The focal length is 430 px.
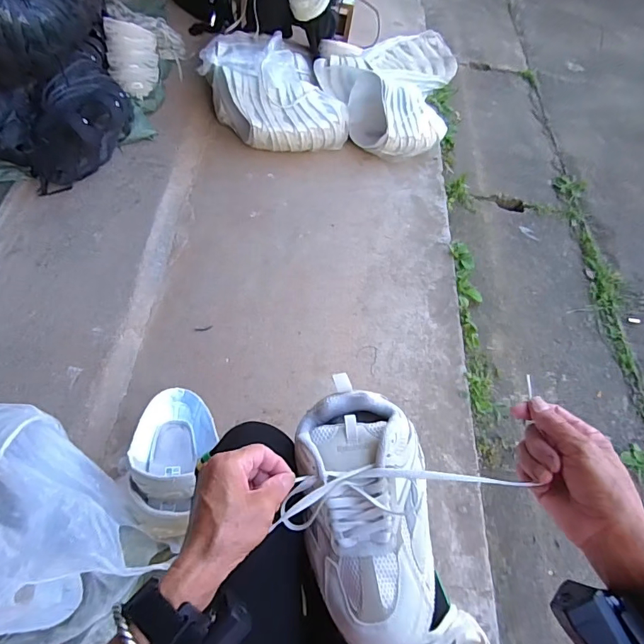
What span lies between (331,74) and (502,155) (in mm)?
610

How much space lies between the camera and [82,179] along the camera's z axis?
117.1 cm

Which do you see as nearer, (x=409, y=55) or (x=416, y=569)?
(x=416, y=569)

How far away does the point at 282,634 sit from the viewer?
1.343ft

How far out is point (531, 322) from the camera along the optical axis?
1.081 m

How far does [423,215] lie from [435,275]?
0.207 meters

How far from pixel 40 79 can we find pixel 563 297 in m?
1.534

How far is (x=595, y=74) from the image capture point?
1.593 m

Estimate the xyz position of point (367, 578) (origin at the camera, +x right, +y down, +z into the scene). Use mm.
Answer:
(38, 215, 358)

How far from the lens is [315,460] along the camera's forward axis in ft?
1.260

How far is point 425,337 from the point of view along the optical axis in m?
1.012

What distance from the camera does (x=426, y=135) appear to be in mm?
1254

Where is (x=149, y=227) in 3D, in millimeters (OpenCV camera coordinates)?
(-446, -245, 1101)

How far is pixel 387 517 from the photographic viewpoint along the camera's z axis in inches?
14.73

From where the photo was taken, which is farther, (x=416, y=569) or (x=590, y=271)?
(x=590, y=271)

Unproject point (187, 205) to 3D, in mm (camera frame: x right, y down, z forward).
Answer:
(-372, -323, 1181)

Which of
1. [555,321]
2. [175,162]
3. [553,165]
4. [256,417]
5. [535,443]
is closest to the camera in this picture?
[535,443]

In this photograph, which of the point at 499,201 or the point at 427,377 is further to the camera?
the point at 499,201

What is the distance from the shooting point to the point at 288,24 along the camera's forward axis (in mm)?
1265

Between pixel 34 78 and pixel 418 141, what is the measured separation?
1.087 m

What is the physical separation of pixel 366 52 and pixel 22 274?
3.836ft

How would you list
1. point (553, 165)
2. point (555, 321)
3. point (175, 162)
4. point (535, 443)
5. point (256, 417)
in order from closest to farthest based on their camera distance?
point (535, 443)
point (256, 417)
point (555, 321)
point (175, 162)
point (553, 165)

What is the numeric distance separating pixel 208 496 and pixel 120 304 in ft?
2.569
